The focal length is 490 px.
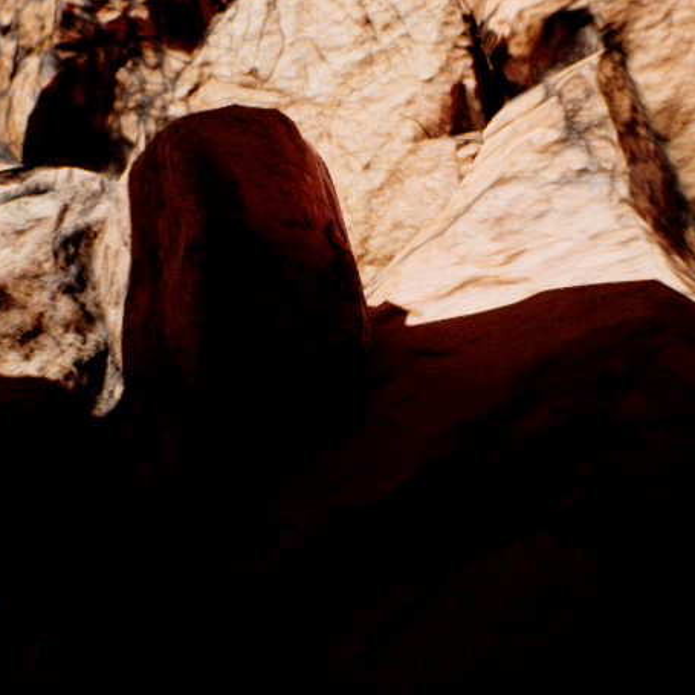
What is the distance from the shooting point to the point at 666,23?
12.9 meters

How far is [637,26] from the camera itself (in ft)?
43.3

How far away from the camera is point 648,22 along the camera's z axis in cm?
1310

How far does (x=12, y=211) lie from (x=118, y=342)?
3.34 metres

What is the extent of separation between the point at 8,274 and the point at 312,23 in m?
16.0

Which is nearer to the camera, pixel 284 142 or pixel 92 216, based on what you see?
pixel 284 142

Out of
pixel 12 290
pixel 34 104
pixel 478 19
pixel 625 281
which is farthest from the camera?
pixel 478 19

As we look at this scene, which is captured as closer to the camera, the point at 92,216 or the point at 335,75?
the point at 92,216

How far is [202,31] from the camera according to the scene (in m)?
18.1

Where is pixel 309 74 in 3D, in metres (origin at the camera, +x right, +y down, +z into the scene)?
(-1.30, -9.47, 17.04)

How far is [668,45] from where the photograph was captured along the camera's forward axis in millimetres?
12763

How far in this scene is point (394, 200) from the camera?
12.8 meters

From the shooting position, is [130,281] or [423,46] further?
[423,46]

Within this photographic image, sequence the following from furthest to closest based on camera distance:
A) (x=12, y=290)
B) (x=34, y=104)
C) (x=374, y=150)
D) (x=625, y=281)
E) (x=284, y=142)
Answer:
1. (x=34, y=104)
2. (x=374, y=150)
3. (x=12, y=290)
4. (x=625, y=281)
5. (x=284, y=142)

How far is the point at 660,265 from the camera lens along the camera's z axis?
255 inches

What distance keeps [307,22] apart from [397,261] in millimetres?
12295

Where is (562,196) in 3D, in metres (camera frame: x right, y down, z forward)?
(4.54, -3.18, 10.25)

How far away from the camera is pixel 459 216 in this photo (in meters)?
10.9

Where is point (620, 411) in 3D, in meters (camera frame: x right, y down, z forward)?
(2.08, 0.48, 3.68)

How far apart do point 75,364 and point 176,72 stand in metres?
14.4

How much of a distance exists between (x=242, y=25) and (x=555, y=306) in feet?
58.1

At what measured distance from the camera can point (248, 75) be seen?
1702 cm

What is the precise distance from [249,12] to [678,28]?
13.9 m
